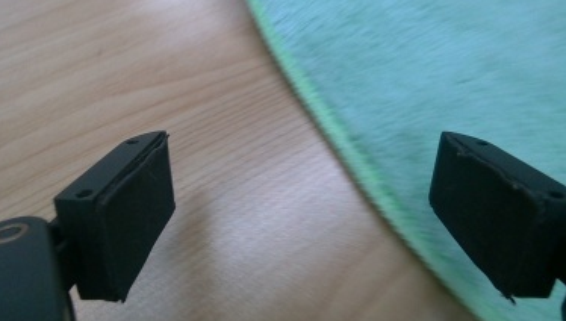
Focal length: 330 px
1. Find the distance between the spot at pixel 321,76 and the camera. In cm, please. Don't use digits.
Fourteen centimetres
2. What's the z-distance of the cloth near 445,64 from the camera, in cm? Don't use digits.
Fourteen centimetres
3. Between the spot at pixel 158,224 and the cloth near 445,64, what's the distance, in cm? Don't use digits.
Thirteen centimetres
